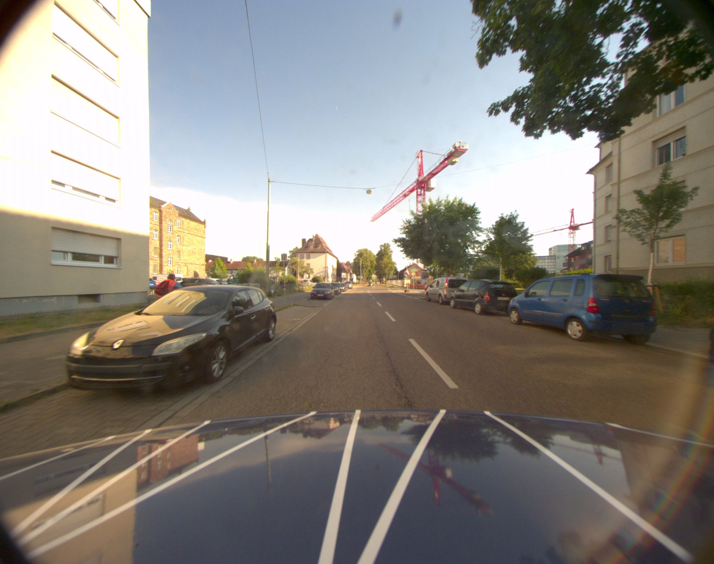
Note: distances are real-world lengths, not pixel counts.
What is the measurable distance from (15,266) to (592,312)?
55.0 ft

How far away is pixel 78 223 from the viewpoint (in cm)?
991

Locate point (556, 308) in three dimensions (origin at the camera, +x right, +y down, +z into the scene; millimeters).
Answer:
(5347, 630, 6775)

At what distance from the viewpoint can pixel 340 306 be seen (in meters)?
16.5

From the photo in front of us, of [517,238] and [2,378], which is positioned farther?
[517,238]

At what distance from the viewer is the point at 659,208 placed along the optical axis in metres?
8.38

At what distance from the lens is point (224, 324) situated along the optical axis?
14.1 feet

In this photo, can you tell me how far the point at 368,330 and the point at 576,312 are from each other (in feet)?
19.1

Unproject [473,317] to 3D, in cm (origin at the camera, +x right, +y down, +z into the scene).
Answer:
(571, 162, 1242)

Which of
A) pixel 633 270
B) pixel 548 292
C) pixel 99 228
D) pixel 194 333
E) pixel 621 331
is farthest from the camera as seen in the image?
pixel 633 270

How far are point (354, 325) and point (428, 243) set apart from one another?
1979 centimetres

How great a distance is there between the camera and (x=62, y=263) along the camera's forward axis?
32.1 feet

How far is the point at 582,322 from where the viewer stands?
19.4 feet

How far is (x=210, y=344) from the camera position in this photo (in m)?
3.75

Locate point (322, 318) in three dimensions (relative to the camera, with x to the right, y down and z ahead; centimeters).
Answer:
(-160, 151, 1119)

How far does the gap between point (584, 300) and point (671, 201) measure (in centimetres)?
655

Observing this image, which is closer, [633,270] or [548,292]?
[548,292]

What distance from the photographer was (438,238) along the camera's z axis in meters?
27.2

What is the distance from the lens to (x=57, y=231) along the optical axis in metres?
9.32

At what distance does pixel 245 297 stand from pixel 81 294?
31.5 feet

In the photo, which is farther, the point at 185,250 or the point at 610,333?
the point at 185,250

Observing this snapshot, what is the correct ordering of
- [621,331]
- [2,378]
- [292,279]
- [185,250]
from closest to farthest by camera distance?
1. [2,378]
2. [621,331]
3. [292,279]
4. [185,250]

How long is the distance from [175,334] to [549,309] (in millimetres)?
8580
